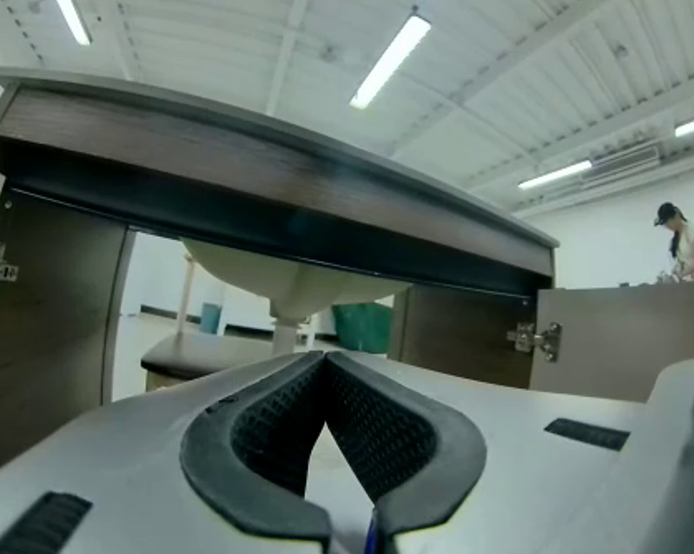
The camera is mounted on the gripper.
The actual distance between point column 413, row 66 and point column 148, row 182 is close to 282.4 centimeters.
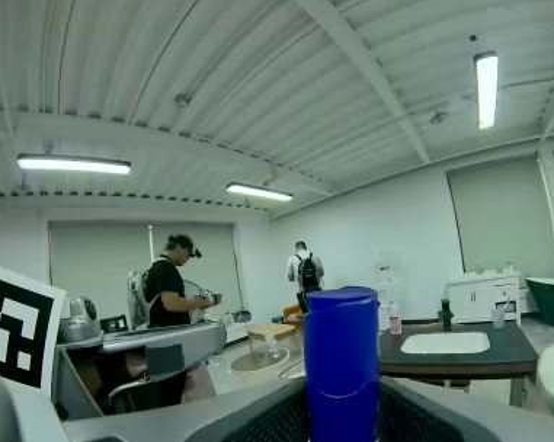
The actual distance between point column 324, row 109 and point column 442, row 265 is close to 281.9 centimeters.
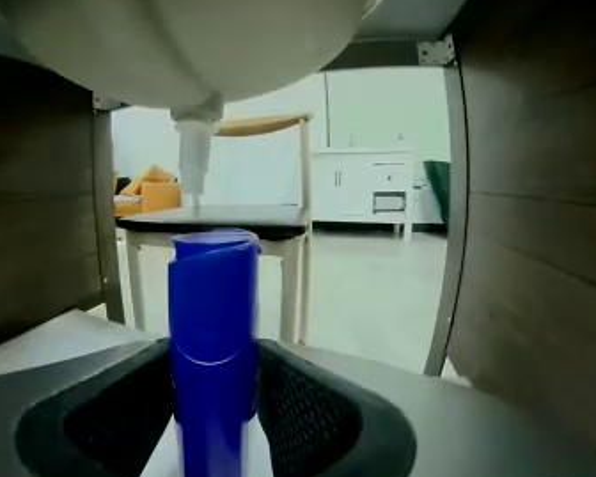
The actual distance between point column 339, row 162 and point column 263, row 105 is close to 120.4 centimeters.
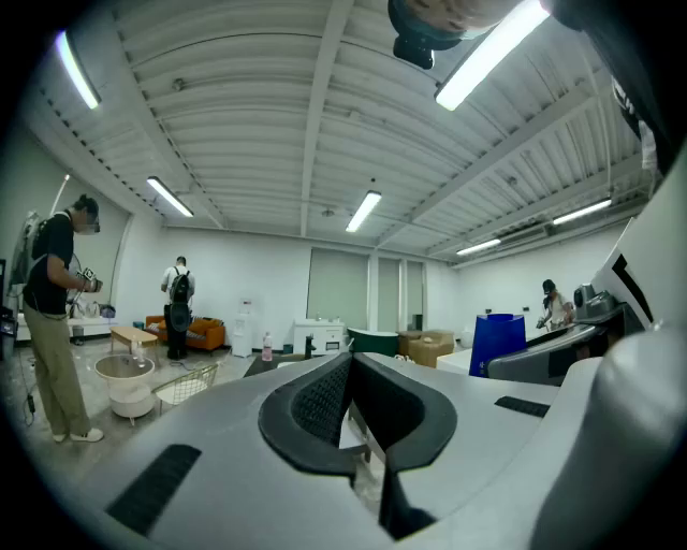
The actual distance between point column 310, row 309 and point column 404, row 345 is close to 224.5 centimeters.
